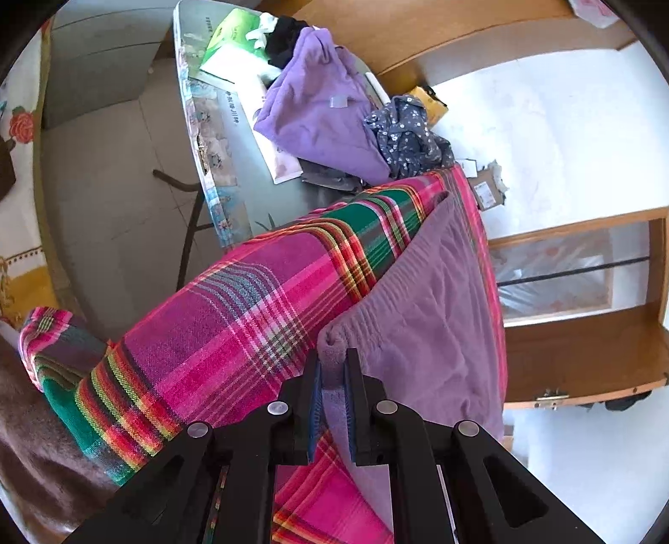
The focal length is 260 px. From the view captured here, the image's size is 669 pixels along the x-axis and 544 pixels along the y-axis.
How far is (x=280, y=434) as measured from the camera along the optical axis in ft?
0.23

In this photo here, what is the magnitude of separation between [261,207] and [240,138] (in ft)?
0.28

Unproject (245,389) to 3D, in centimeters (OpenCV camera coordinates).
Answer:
(-3.7, 4.9, 9.7)

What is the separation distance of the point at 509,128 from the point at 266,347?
1.53 metres

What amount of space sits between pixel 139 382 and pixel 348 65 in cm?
46.7

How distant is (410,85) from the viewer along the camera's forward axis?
1.02m

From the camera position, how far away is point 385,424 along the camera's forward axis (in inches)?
2.67

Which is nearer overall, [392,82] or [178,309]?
[178,309]

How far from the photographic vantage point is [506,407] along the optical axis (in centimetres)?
92.3

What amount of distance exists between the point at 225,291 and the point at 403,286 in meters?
0.12

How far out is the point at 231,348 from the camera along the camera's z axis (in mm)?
97

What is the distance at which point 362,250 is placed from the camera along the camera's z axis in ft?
0.57

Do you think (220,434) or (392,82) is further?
(392,82)

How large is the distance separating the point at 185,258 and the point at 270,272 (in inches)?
26.39

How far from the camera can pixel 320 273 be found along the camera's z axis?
0.14 metres

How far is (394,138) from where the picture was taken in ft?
1.23

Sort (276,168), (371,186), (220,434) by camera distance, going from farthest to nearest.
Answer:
1. (371,186)
2. (276,168)
3. (220,434)

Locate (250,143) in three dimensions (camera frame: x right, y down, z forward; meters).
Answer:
(-0.095, -0.148, 0.262)

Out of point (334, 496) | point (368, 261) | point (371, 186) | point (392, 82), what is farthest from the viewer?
point (392, 82)

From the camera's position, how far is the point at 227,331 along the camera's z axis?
3.84 inches

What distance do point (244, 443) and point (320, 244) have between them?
111mm

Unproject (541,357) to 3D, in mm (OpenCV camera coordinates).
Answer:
(1298, 505, 1191)

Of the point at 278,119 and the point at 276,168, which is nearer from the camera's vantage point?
the point at 278,119
